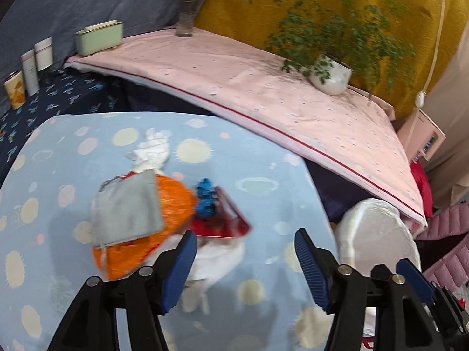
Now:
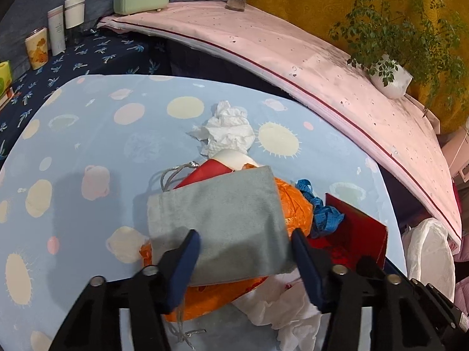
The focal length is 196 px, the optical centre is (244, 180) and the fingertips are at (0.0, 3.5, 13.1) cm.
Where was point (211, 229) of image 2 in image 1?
[120, 210]
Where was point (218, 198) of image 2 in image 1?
[124, 191]
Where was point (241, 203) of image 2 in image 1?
[135, 192]
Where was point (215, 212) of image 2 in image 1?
[122, 200]
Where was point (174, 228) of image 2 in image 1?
[102, 213]
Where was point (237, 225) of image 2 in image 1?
[132, 206]
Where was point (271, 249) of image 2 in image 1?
[149, 218]
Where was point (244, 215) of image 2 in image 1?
[136, 199]
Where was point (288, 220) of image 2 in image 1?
[167, 201]
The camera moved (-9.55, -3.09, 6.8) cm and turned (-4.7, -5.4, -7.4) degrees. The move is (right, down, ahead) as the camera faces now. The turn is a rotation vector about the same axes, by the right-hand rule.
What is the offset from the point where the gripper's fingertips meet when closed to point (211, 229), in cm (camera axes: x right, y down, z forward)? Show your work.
Same point in image 1: (120, 210)
Lens distortion: too large to triangulate
Depth ≈ 12.0 cm
Right of the camera = (x - centre x) × depth / focal length = (211 - 244) × 12.0 / 196 = -2.0 cm
Down from the camera = (y - centre y) × depth / focal length = (229 - 180) × 12.0 / 196 = 3.0 cm
Offset = (right, down, depth) - fingertips = (-2.0, 3.0, 12.0) - (0.0, 3.5, 13.1) = (-2.0, -0.5, -1.1) cm
If I closed now, would that point be between the fingertips? maybe
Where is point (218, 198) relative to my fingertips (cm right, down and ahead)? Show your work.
Same point in image 1: (124, 191)
Lens distortion: too large to triangulate
Depth ≈ 12.8 cm
Right of the camera = (x - centre x) × depth / focal length = (218 - 244) × 12.8 / 196 = -1.7 cm
Down from the camera = (y - centre y) × depth / focal length = (198 - 180) × 12.8 / 196 = 1.2 cm
Offset = (right, down, depth) - fingertips = (-1.7, 1.2, 12.8) - (0.0, 3.5, 13.1) = (-1.7, -2.3, -0.3) cm
If I closed now, would that point be between the fingertips? no
